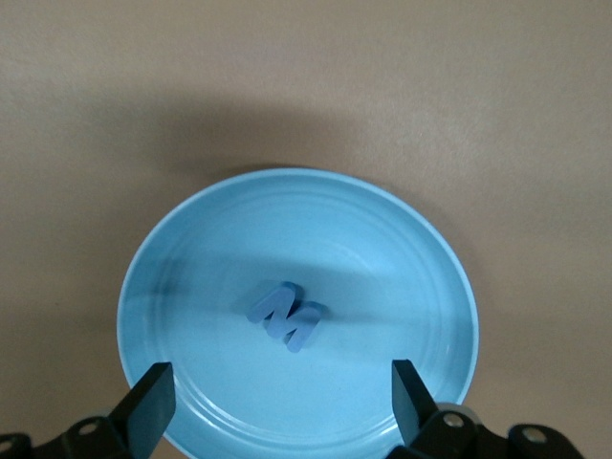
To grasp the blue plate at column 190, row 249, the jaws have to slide left.
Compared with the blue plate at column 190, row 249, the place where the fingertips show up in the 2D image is lower.
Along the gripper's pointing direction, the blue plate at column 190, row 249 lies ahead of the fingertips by 4.8 centimeters.
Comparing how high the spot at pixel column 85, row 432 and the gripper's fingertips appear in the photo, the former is lower.
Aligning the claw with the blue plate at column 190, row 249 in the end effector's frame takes 5.4 centimeters left and 4.4 centimeters up.
